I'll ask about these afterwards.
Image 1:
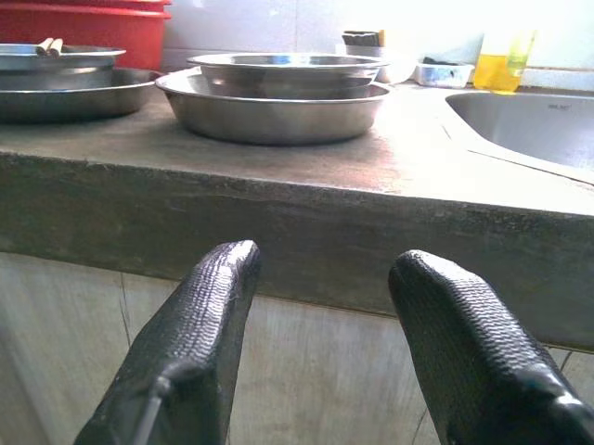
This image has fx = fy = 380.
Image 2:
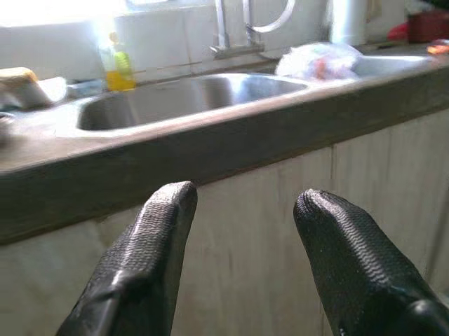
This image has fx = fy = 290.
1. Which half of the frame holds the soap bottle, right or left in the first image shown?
right
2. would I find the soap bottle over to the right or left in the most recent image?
left
